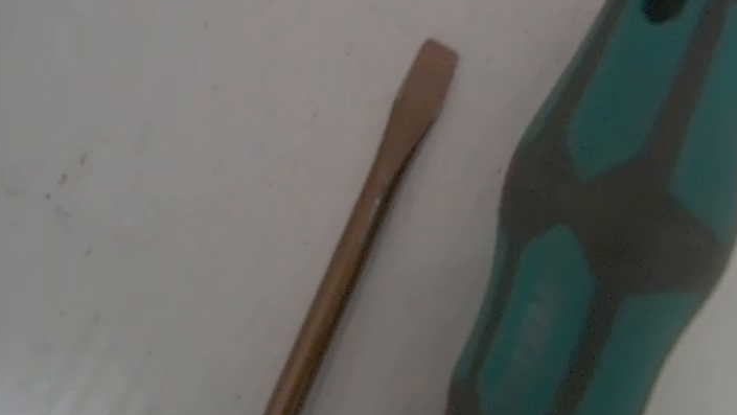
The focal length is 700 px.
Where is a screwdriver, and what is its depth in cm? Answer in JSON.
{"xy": [624, 184], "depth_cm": 8.6}
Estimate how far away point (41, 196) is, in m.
0.100
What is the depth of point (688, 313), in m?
0.088
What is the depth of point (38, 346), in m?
0.100
